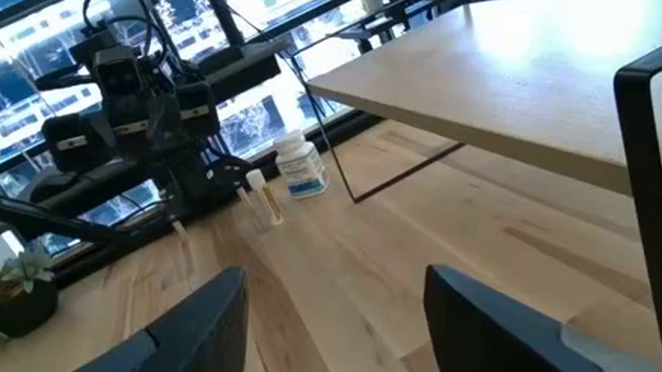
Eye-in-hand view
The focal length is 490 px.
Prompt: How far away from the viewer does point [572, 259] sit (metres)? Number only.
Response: 0.351

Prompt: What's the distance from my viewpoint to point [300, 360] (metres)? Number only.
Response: 0.360

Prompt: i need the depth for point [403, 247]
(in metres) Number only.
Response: 0.443

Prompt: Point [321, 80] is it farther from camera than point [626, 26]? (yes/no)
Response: yes

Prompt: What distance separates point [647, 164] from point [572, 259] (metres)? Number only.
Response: 0.224

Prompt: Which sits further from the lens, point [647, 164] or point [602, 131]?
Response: point [602, 131]

